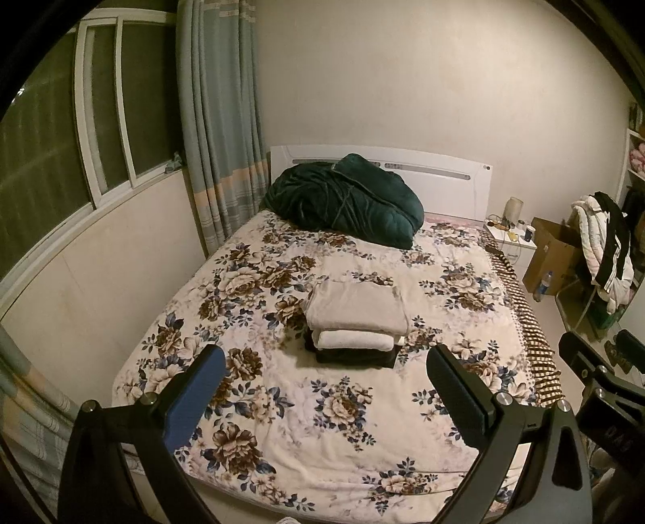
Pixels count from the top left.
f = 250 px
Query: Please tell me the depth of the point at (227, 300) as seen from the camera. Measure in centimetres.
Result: 110.6 cm.
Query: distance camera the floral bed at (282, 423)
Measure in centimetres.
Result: 67.4 cm.
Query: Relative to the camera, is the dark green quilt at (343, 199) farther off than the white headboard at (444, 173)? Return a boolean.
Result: False
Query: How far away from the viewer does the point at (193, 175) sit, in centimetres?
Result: 131.5 cm.
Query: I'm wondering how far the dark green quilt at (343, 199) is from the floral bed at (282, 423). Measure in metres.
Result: 1.260 m.
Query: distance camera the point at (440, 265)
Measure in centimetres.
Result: 131.4 cm.
